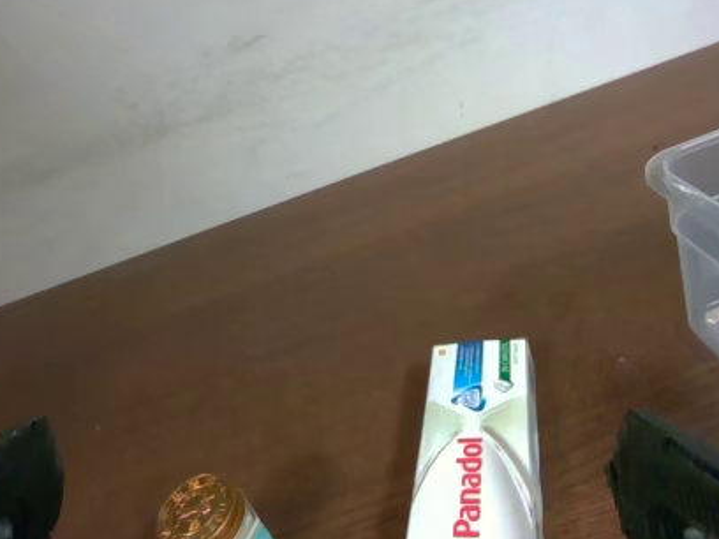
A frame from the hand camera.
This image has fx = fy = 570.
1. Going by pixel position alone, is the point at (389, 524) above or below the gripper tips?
Below.
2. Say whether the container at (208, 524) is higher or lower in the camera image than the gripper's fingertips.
Lower.
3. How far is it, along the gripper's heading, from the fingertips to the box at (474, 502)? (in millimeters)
92 mm.
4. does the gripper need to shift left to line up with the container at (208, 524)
Yes.
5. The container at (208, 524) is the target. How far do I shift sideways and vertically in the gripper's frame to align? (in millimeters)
52 mm to the left, 130 mm down.
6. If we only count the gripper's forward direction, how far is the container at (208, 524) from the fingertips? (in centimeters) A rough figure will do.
8 cm.
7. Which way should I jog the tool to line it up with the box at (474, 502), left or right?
Right.
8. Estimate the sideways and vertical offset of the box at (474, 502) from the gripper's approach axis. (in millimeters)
56 mm to the right, 127 mm down.
